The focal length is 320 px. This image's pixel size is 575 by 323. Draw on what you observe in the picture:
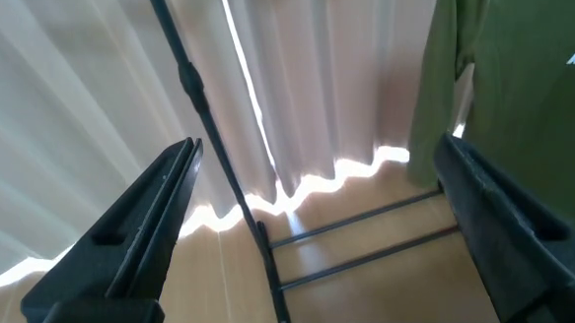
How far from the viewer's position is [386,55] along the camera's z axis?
0.91m

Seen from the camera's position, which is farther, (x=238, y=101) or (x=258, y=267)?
(x=258, y=267)

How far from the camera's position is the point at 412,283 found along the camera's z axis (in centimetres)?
104.4

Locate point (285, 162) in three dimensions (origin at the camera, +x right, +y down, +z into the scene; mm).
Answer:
(-7, 4, 1103)

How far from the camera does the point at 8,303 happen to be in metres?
1.25

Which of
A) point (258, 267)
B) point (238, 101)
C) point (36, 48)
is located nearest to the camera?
point (36, 48)

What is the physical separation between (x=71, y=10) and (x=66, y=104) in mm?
240

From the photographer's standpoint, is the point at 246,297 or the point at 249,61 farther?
the point at 246,297

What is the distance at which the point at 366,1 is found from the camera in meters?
0.78

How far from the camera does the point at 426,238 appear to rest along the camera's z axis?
1125 mm

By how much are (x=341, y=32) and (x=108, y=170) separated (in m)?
0.78

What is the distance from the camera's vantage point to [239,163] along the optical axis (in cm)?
106.3

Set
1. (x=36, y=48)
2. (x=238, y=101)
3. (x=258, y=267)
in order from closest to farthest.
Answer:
(x=36, y=48)
(x=238, y=101)
(x=258, y=267)

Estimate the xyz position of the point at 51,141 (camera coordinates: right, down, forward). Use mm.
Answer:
(-617, -53, 841)

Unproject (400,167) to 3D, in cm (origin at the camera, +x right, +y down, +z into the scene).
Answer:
(46.7, 2.5, 130.9)

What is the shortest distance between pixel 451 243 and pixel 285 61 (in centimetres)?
84.4

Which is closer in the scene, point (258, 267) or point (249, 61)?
point (249, 61)

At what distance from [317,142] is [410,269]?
535 millimetres

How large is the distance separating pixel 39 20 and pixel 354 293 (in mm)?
1090

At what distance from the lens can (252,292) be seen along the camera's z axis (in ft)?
3.59

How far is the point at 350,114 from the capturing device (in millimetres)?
1035

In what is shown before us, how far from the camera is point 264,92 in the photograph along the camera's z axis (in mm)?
880

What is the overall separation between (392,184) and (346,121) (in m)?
0.40
